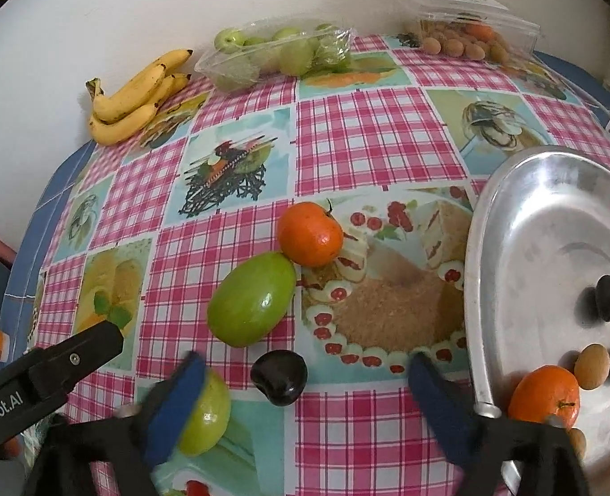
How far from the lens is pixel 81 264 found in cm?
23.3

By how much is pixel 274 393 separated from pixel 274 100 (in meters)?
0.262

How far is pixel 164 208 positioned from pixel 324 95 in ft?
0.605

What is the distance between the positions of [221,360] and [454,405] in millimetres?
127

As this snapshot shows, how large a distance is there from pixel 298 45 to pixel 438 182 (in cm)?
20.7

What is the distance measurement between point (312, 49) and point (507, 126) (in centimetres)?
20.5

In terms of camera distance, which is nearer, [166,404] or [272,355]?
[166,404]

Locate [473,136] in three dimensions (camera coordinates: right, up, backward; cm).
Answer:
(13.3, 9.3, -17.6)

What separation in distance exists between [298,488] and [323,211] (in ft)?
0.484

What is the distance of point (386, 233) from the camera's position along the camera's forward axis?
0.157 m

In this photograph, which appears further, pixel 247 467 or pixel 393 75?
pixel 393 75

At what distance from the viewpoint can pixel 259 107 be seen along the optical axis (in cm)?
25.4

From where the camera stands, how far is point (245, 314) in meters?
0.124

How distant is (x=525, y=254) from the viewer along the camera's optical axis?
0.126m

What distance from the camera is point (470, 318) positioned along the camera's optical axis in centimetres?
9.4

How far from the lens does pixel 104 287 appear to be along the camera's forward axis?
0.204m

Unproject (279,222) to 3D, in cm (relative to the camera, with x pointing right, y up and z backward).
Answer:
(-1.4, 1.4, -14.5)

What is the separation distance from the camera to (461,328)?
4.77 inches

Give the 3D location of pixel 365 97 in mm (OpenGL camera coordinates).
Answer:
(56, 142, -224)

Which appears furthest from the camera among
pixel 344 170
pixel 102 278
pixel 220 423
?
pixel 102 278

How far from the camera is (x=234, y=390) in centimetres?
13.5

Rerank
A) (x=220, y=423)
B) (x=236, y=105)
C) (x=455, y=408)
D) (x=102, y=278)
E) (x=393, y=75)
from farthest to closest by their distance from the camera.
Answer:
(x=236, y=105)
(x=393, y=75)
(x=102, y=278)
(x=220, y=423)
(x=455, y=408)

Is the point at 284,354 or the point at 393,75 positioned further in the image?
the point at 393,75
